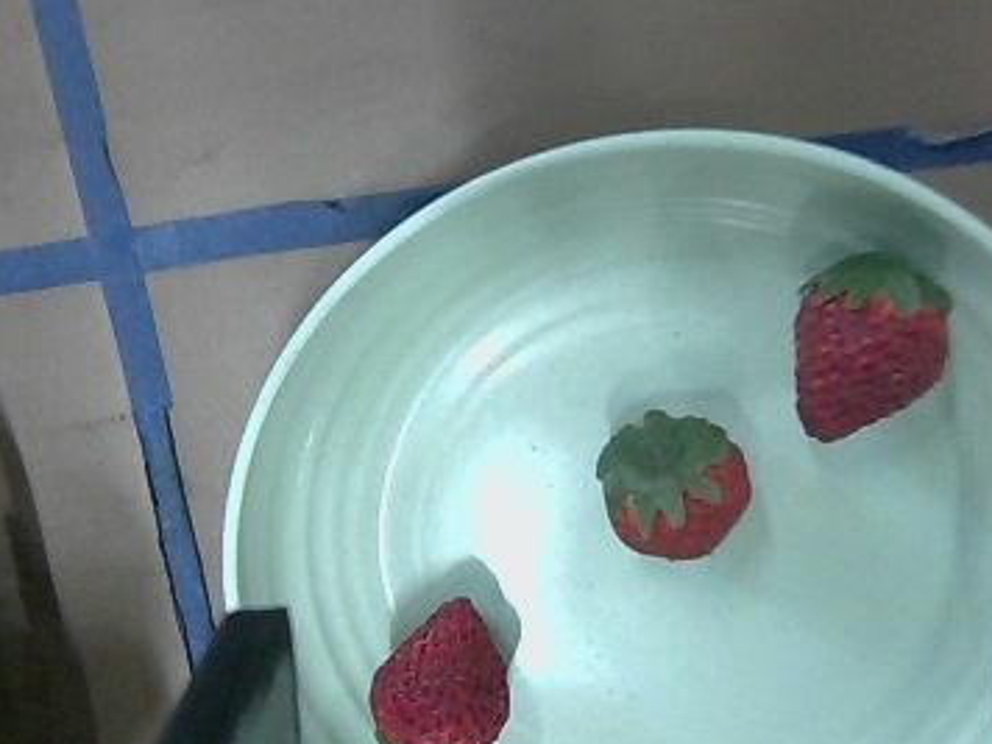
### Would you need to slide right to line up with the strawberry at column 870, row 330? (Y/N)
Y.

### Determine if the end effector, advanced 2 inches along its pointing direction, would still be short of the strawberry at column 870, row 330. (Y/N)
Y.

### Based on the wrist camera, what up or down move of the end effector aligns it with the strawberry at column 870, row 330 (inches)?
0.7 inches up.

